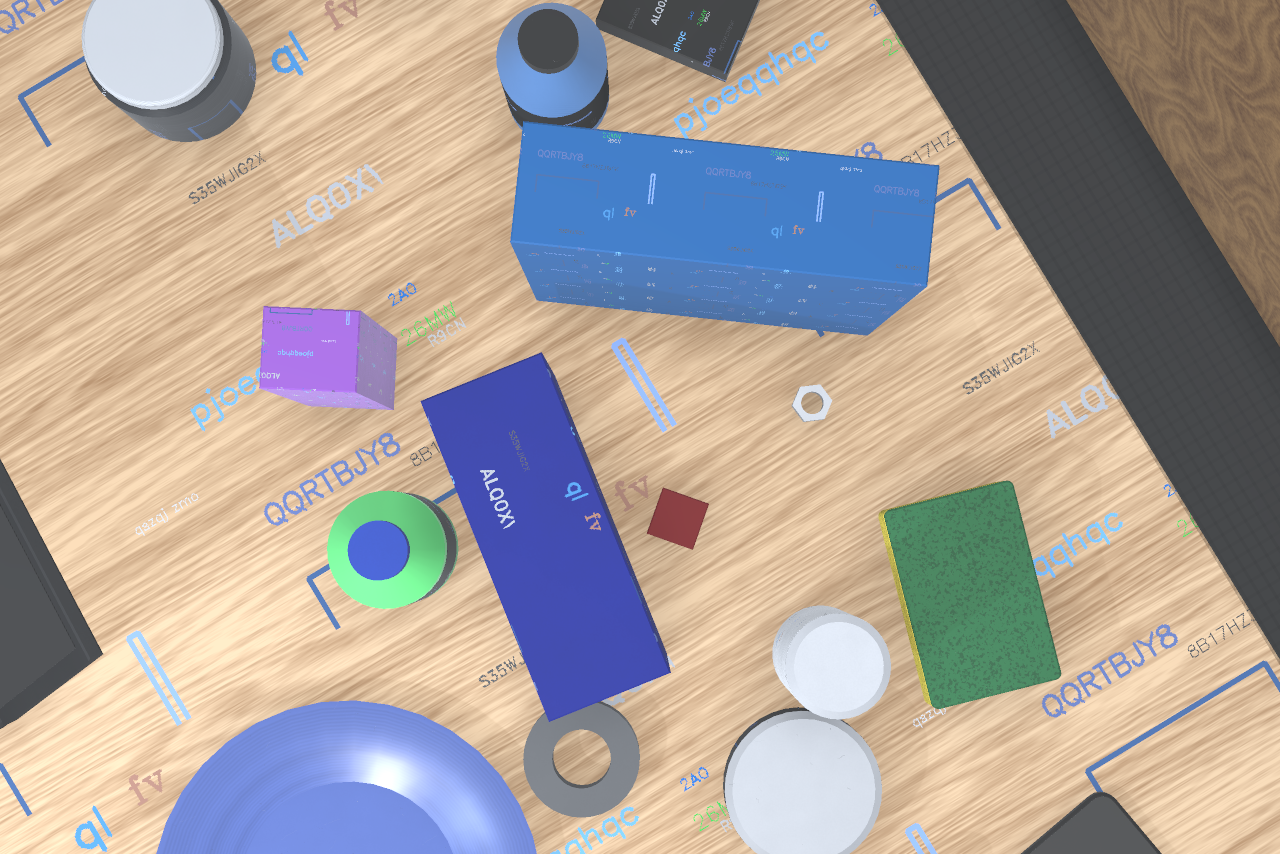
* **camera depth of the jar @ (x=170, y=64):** 1.31 meters.
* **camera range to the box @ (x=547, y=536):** 1.22 meters.
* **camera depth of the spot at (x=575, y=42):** 1.26 meters.
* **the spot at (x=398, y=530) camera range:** 1.28 meters.
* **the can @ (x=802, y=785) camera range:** 1.38 meters.
